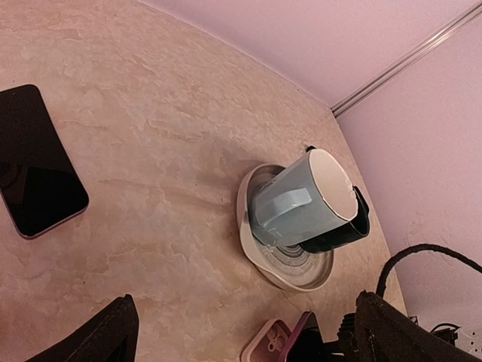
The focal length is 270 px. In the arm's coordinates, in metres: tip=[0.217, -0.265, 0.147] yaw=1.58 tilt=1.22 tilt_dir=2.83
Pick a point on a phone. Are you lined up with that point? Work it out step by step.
Phone: at (44, 194)
Spot straight below the gripper: (130, 327)
Error right in the image: about -0.097 m
Error up in the image: about 0.082 m
Image right, in the arm's axes = (cos(yaw), sin(yaw)) = (cos(1.58), sin(1.58)) = (-0.009, 1.000)
Image up, in the arm's axes = (-sin(yaw), cos(yaw)) = (-1.000, -0.009)
Move = error right * image right + error up * image up = -0.097 * (-0.009, 1.000) + 0.082 * (-1.000, -0.009) = (-0.081, -0.098) m
Target = tip + move = (0.217, -0.265) + (-0.081, -0.098) = (0.136, -0.363) m
Length of the move = sqrt((-0.081)^2 + (-0.098)^2) = 0.127 m
Lined up (within 0.02 m)? 0.127 >= 0.02, so no
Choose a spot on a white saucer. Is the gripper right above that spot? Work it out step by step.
White saucer: at (303, 271)
Spot straight below the gripper: (130, 327)
Error right in the image: about 0.219 m
Error up in the image: about 0.091 m
Image right, in the arm's axes = (cos(yaw), sin(yaw)) = (cos(1.58), sin(1.58)) = (-0.009, 1.000)
Image up, in the arm's axes = (-sin(yaw), cos(yaw)) = (-1.000, -0.009)
Move = error right * image right + error up * image up = 0.219 * (-0.009, 1.000) + 0.091 * (-1.000, -0.009) = (-0.093, 0.218) m
Target = tip + move = (0.217, -0.265) + (-0.093, 0.218) = (0.124, -0.047) m
Length of the move = sqrt((-0.093)^2 + 0.218^2) = 0.237 m
Lined up (within 0.02 m)? 0.237 >= 0.02, so no
